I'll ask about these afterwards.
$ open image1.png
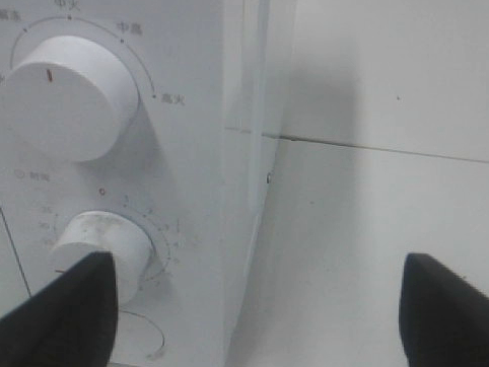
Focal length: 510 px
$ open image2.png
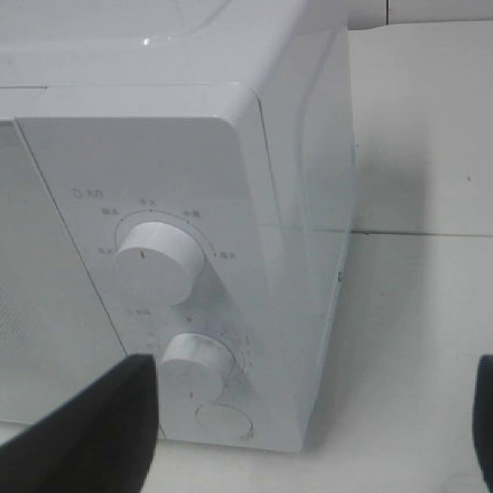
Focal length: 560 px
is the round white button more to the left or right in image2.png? Left.
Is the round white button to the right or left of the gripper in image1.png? Left.
